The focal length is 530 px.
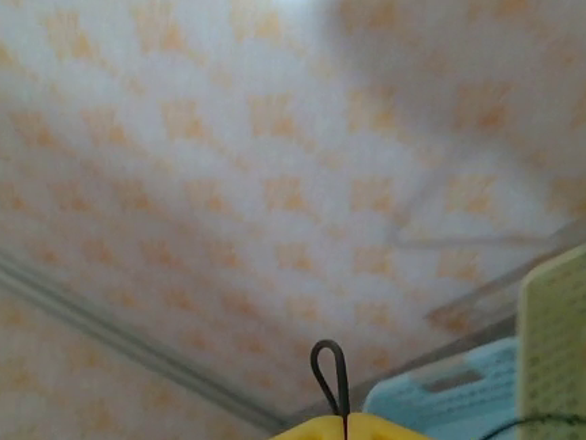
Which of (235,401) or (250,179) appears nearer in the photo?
(250,179)

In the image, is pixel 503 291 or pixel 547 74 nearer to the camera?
pixel 547 74

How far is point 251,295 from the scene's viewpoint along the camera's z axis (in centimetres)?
69.3

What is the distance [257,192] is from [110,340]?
15.92 inches

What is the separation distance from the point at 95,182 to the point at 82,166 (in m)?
0.023

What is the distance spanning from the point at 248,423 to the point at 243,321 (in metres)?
0.250

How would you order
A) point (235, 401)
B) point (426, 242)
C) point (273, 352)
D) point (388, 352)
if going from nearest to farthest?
point (426, 242)
point (388, 352)
point (273, 352)
point (235, 401)

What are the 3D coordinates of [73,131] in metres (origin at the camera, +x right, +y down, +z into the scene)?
(-0.228, -0.092, 0.581)

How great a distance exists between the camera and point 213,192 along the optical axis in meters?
0.583

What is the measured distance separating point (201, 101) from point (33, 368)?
49.1 cm

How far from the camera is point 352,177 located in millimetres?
513

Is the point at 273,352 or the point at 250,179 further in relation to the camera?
the point at 273,352

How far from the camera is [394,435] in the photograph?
0.260 feet

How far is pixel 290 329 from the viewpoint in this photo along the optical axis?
0.722 meters

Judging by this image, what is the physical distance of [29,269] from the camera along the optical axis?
79.9 centimetres

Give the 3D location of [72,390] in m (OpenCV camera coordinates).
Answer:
(-0.312, 0.243, 0.776)

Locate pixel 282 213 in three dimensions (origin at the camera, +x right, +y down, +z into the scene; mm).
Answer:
(-10, -6, 575)

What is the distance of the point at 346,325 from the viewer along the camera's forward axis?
26.72 inches

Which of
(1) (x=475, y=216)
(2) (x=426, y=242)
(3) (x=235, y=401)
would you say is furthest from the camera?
(3) (x=235, y=401)

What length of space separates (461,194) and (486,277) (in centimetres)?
11.6

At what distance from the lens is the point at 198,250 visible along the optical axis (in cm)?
66.0

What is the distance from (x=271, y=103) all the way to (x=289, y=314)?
1.025ft

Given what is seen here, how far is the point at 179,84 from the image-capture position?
501mm
